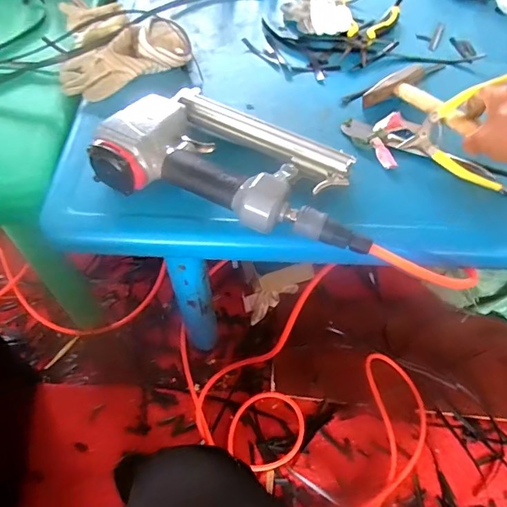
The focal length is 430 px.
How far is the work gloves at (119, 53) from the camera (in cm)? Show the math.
Endpoints: (65, 61), (191, 60)
True size ≈ 16.6 cm
Size in the image = √((191 - 65)² + (61 - 60)²) = 126 px
Depth = focal length × true size / size in the image = 430 × 16.6 / 126 = 56.7 cm
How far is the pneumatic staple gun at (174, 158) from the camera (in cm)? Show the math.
Endpoints: (89, 162), (372, 242)
True size ≈ 30.4 cm
Size in the image = √((372 - 89)² + (242 - 162)²) = 294 px
Depth = focal length × true size / size in the image = 430 × 30.4 / 294 = 44.5 cm
